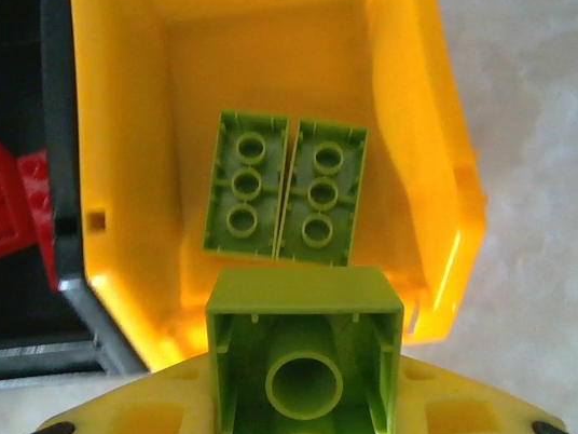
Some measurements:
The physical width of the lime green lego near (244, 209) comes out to 3.1 cm.
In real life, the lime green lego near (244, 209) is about 6.1 cm long.
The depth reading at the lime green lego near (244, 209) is 18.4 cm.
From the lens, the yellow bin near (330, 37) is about 21.4 cm away.
